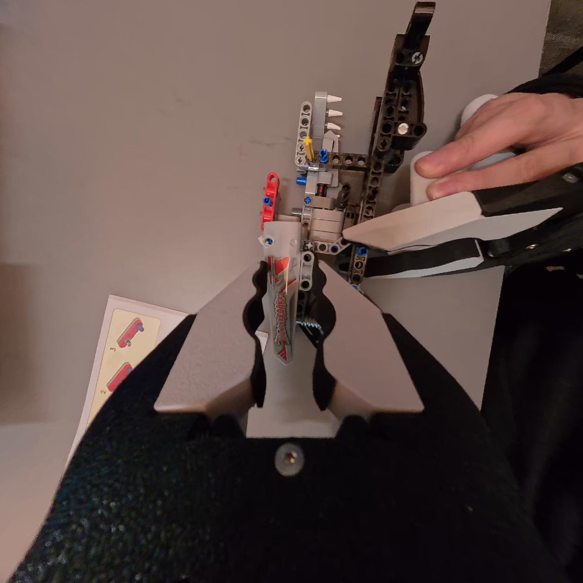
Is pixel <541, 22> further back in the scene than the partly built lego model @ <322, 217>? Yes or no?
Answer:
Yes
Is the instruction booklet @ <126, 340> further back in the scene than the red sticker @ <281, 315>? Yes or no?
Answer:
Yes
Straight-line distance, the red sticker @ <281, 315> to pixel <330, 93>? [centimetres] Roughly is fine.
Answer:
roughly 18 cm
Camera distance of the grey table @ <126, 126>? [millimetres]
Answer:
Roughly 180 mm from the viewpoint.
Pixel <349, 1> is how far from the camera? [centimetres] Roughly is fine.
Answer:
Close to 19 cm.
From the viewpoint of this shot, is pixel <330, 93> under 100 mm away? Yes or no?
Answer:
No
